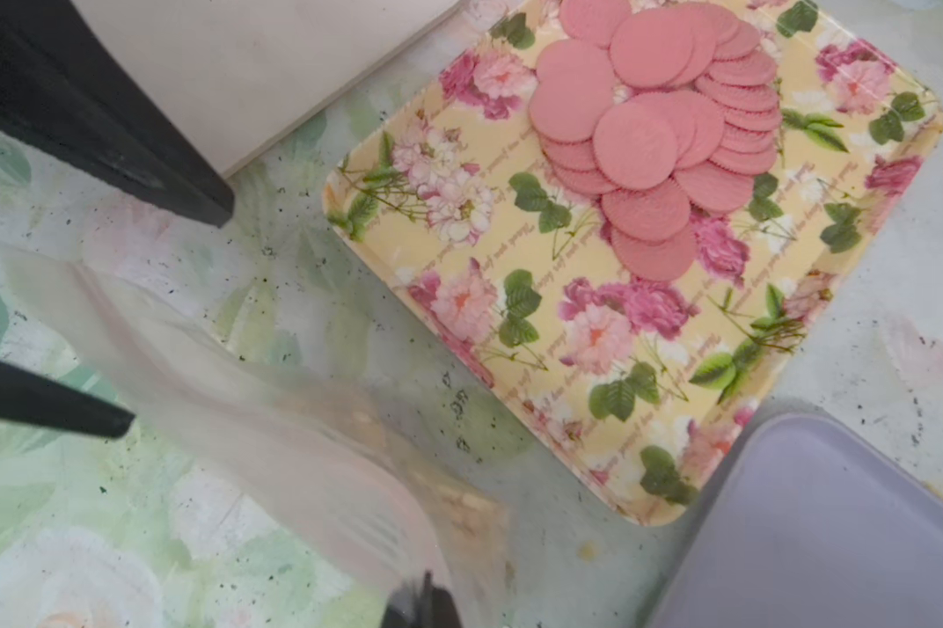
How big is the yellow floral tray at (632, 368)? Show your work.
Actual span ≈ 21.5 cm
Edge pixels: (483, 40), (805, 330)
Span in pixels = √((805 − 483)² + (330 − 40)²) = 433 px
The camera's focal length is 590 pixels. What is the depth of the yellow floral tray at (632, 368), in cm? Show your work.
Distance from the camera = focal length × actual span / span in pixels = 590 × 21.5 / 433 = 29.3 cm
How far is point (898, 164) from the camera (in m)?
0.33
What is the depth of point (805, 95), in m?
0.34
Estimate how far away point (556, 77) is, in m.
0.32
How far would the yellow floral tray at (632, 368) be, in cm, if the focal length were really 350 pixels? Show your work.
Distance from the camera = focal length × actual span / span in pixels = 350 × 21.5 / 433 = 17.4 cm
